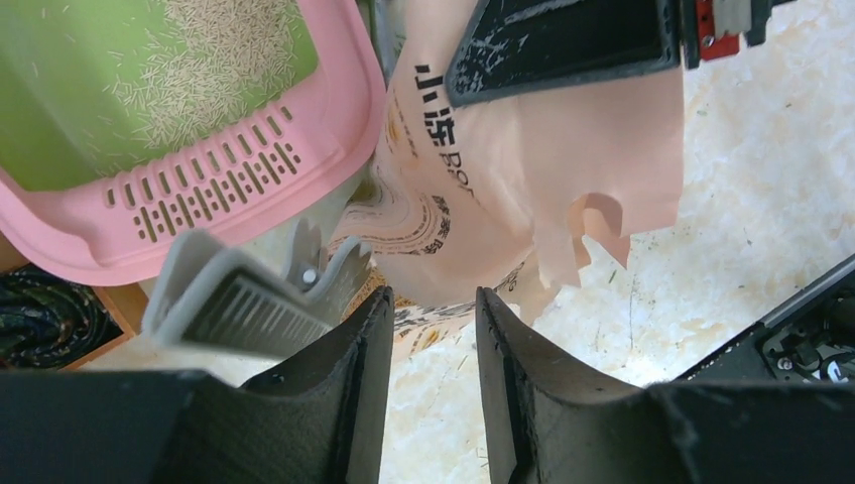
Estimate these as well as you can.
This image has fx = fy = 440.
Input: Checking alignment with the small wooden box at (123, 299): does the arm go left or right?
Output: left
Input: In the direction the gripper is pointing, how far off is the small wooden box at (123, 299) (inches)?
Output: 4 in
